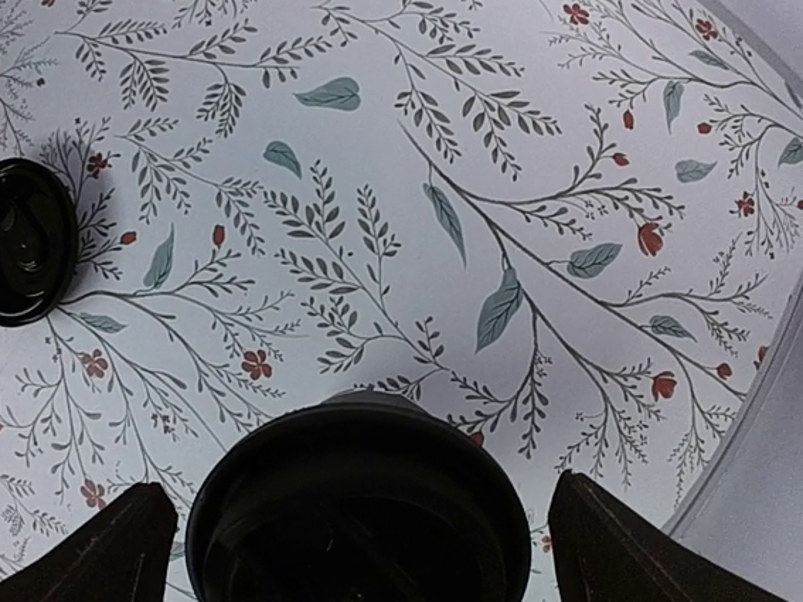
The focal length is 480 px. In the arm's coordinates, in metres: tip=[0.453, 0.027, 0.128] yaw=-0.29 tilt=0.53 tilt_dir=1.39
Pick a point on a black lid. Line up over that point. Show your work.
Black lid: pixel (14, 235)
Where the gripper would land: (358, 511)
Offset right in the image ≈ -0.197 m
Offset up in the image ≈ 0.083 m
Image right, in the arm's axes = (cos(yaw), sin(yaw)) = (cos(-0.29), sin(-0.29)) = (0.958, -0.286)
Image up, in the arm's axes = (-sin(yaw), cos(yaw)) = (0.286, 0.958)
Move = offset right * image right + offset up * image up = -0.197 * (0.958, -0.286) + 0.083 * (0.286, 0.958) = (-0.165, 0.136) m
New position = tip + move = (0.453, 0.027) + (-0.165, 0.136) = (0.288, 0.163) m
Length of the move = sqrt((-0.165)^2 + 0.136^2) = 0.214 m
Already lined up (within 0.02 m)? 0.214 >= 0.02, so no
